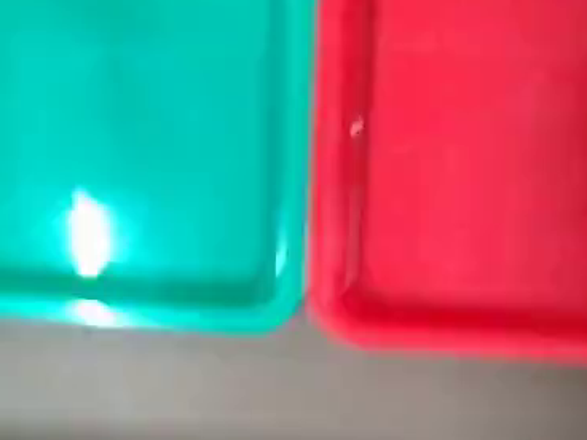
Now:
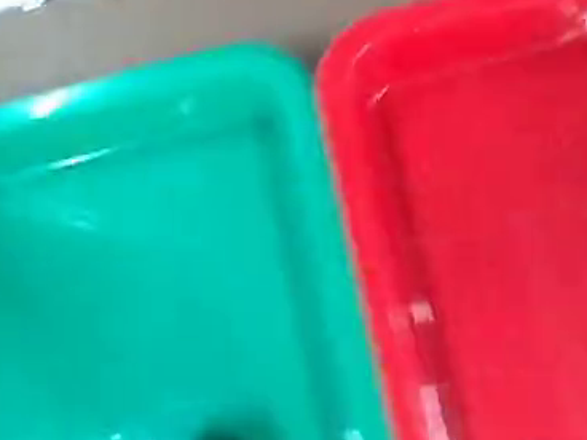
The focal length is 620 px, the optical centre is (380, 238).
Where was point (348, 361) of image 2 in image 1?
[295, 30]
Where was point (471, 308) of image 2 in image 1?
[400, 26]
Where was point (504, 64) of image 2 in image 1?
out of view
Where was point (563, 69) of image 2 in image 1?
out of view
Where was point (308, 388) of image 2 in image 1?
[264, 52]
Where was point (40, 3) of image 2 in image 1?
out of view
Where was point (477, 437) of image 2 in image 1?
[376, 121]
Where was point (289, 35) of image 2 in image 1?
out of view
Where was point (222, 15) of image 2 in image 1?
out of view
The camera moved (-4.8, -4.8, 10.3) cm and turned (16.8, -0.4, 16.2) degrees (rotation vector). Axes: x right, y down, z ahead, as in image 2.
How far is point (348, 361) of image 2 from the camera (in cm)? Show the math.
Match in image 1: (295, 30)
Lens distortion: small
Corrected for the turn = (295, 30) rotated by (-16.8, 0.4, -16.2) degrees = (276, 246)
Shift in y = 246 − 361 = -115 px
Pixels from centre = 246 − 238 = 8 px
Depth = (focal length × move down − pixels from centre × move ahead) ÷ shift = (620 × (-4.8) − 8 × 10.3) ÷ (-115) = (-2976 − 82.4) ÷ (-115) = -3058.4 ÷ (-115) = 26.6 cm
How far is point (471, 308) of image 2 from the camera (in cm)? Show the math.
Match in image 1: (400, 26)
Lens distortion: small
Corrected for the turn = (400, 26) rotated by (-16.8, 0.4, -16.2) degrees = (371, 215)
Shift in x = 371 − 471 = -100 px
Pixels from centre = 371 − 380 = -9 px
Depth = (focal length × move right − pixels from centre × move ahead) ÷ shift = (620 × (-4.8) − (-9) × 10.3) ÷ (-100) = (-2976 − (-92.7)) ÷ (-100) = -2883.3 ÷ (-100) = 28.8 cm
